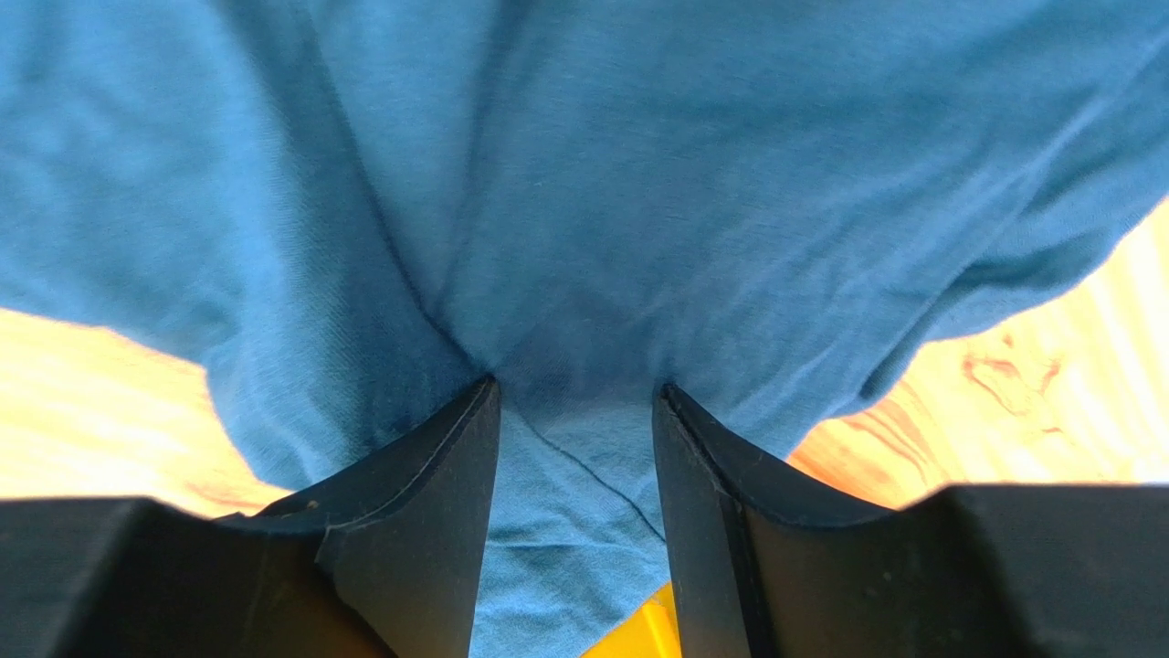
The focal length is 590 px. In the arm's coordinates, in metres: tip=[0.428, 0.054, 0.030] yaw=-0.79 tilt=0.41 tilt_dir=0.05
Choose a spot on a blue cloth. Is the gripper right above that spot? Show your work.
Blue cloth: pixel (375, 199)
Spot straight below the gripper: (568, 381)
Error right in the image ≈ -0.039 m
Error up in the image ≈ 0.051 m
Image right, in the arm's axes = (cos(yaw), sin(yaw)) = (cos(-0.79), sin(-0.79)) = (0.704, -0.710)
Image up, in the arm's axes = (-sin(yaw), cos(yaw)) = (0.710, 0.704)
Move = error right × image right + error up × image up = -0.039 × (0.704, -0.710) + 0.051 × (0.710, 0.704) = (0.009, 0.064) m
Goal = tip + move = (0.428, 0.054) + (0.009, 0.064) = (0.437, 0.118) m
Length of the move = √(0.009² + 0.064²) = 0.065 m
Lined up (within 0.02 m)? 0.065 ≥ 0.02, so no
